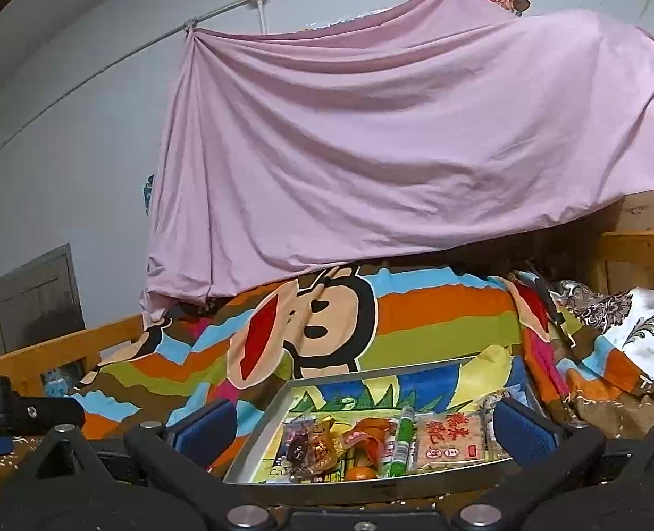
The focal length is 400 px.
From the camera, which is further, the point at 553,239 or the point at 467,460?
the point at 553,239

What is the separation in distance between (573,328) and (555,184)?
30.1 cm

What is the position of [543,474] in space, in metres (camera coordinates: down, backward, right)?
(0.039, -0.059, 0.041)

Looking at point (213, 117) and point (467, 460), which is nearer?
point (467, 460)

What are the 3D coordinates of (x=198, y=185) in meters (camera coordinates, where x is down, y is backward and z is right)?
(-0.234, -1.096, -0.372)

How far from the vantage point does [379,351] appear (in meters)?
0.628

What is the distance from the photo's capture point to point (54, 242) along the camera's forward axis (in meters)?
1.442

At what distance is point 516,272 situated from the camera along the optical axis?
0.722 metres

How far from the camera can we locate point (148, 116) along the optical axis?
1.300 m

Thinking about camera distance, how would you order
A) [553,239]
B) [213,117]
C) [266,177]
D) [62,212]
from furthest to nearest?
[62,212] > [213,117] > [266,177] > [553,239]

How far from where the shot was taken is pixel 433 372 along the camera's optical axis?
54.2 cm

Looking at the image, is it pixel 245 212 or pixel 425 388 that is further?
pixel 245 212

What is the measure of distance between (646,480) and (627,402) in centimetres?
34.8

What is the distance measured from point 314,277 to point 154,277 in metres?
0.437

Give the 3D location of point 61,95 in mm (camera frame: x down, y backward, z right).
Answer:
(-817, -1421, -1243)

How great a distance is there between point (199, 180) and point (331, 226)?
0.463 metres

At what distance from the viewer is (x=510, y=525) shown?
0.047 meters

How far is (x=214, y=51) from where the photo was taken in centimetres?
113.7

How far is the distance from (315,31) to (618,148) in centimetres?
92.1

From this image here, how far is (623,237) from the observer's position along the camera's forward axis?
543mm

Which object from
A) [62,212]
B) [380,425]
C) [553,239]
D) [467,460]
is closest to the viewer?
[467,460]

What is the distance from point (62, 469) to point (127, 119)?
1.572 m

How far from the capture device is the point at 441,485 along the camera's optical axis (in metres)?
0.308
